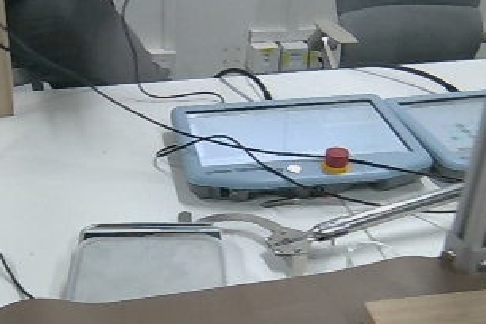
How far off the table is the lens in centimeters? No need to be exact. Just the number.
32
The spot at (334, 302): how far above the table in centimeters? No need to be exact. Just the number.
0
